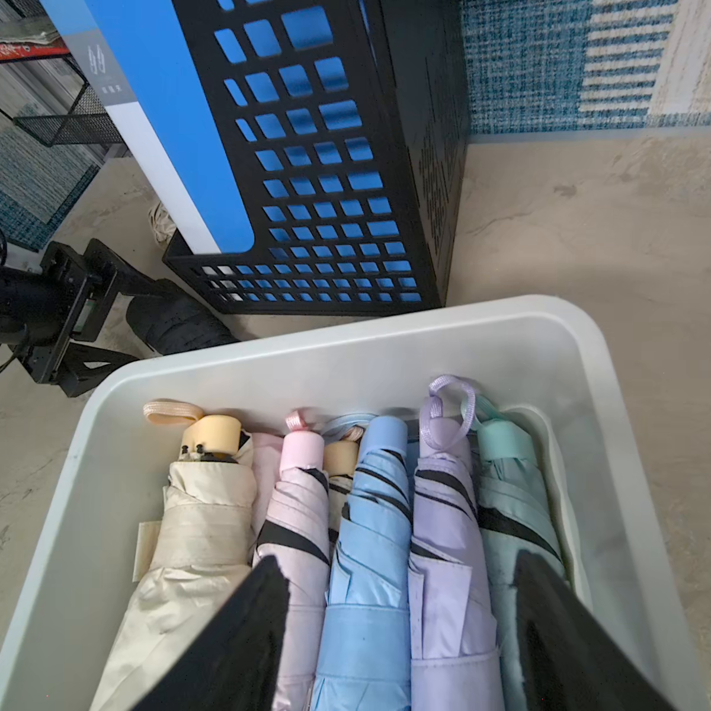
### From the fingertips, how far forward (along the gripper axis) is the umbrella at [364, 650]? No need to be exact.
5 centimetres.

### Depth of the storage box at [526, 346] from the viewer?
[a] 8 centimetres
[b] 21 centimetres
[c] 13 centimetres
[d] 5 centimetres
b

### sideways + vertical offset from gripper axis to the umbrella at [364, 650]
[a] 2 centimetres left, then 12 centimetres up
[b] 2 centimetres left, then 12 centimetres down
b

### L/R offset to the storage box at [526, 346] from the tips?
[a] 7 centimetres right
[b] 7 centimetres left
a

